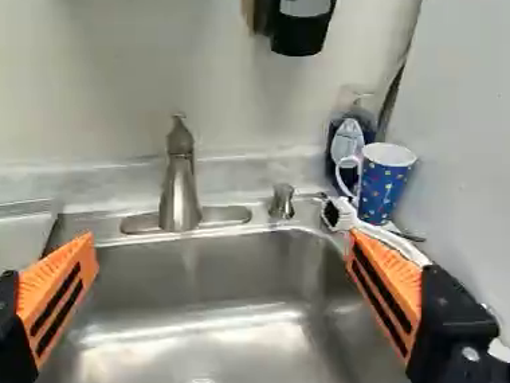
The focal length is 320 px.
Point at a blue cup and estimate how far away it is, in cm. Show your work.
Location: (387, 163)
Edges: (361, 174), (402, 192)
Size in pixels = sqrt((402 - 361)^2 + (192 - 174)^2) = 45 px
Physical size ≈ 7.6 cm
Depth = focal length * physical size / size in pixels = 320 * 7.6 / 45 = 54.0 cm
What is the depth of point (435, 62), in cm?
51.6
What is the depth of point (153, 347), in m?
0.628
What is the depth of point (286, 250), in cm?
63.5
